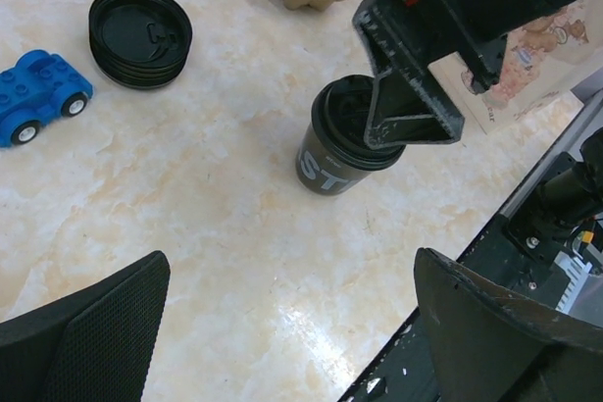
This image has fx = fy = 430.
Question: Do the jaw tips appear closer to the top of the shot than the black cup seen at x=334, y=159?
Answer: no

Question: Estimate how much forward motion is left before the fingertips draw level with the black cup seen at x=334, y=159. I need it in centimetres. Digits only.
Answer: 18

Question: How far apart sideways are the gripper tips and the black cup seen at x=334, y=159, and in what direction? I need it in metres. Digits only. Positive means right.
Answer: +0.04

